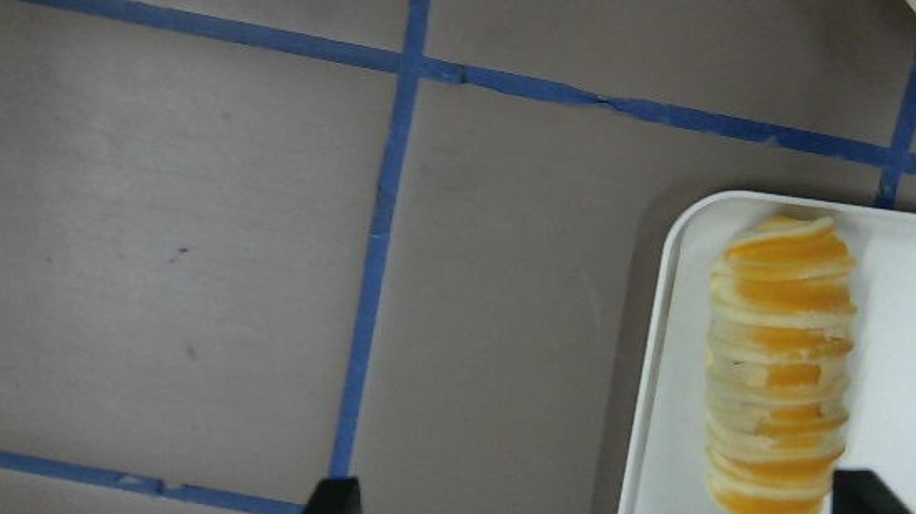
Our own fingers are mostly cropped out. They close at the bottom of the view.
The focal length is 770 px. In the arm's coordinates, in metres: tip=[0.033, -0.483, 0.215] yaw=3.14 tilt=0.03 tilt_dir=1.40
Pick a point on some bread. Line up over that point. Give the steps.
Bread: pixel (777, 378)
Spot straight below the gripper: (562, 273)
Gap right in the image ≈ 0.096 m
Gap up in the image ≈ -0.042 m
Image right, in the arm's axes = (cos(yaw), sin(yaw)) = (cos(3.14), sin(3.14)) = (-1.000, 0.002)
Image up, in the arm's axes = (-sin(yaw), cos(yaw)) = (-0.002, -1.000)
Move = gap right · image right + gap up · image up = 0.096 · (-1.000, 0.002) + (-0.042) · (-0.002, -1.000) = (-0.096, 0.042) m
Goal = tip + move = (0.033, -0.483) + (-0.096, 0.042) = (-0.063, -0.441) m
Length of the move = √((-0.096)² + 0.042²) = 0.105 m
Lined up to begin with (within 0.02 m)? 0.105 ≥ 0.02, so no
